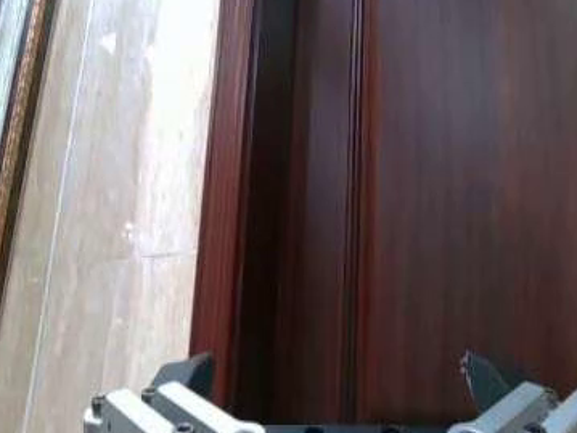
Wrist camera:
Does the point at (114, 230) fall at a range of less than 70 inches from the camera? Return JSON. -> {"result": true}
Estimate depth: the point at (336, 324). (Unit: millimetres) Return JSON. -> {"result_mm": 728}
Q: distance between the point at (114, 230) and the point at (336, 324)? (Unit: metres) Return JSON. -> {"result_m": 0.400}
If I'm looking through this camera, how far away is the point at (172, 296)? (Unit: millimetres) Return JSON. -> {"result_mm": 787}
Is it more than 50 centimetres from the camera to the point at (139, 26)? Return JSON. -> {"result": true}
